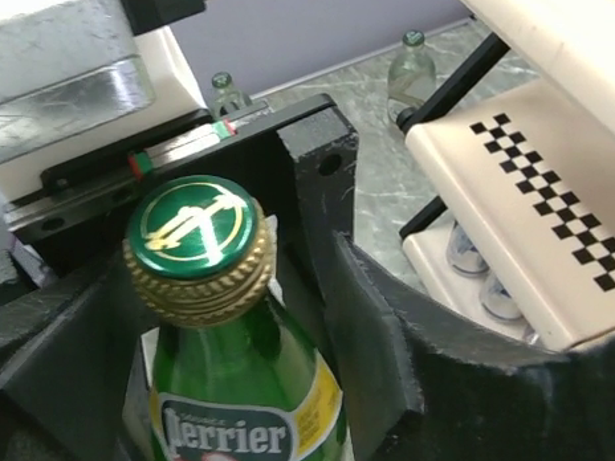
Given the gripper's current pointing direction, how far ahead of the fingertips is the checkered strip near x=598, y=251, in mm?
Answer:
About 135mm.
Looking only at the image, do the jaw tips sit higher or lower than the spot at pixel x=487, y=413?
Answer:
Higher.
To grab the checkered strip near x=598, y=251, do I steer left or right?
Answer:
Right.
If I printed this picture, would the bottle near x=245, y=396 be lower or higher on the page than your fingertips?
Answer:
Lower.
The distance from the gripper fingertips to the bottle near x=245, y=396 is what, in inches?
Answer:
About 1.6in.
